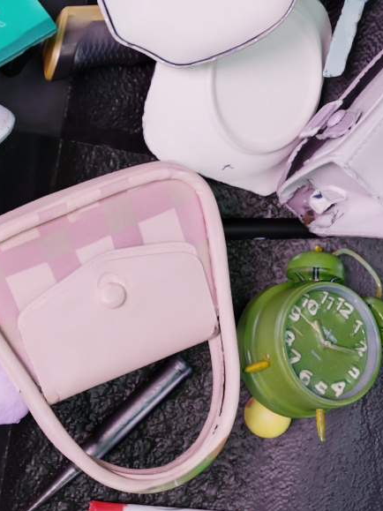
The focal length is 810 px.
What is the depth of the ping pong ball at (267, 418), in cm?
70.2
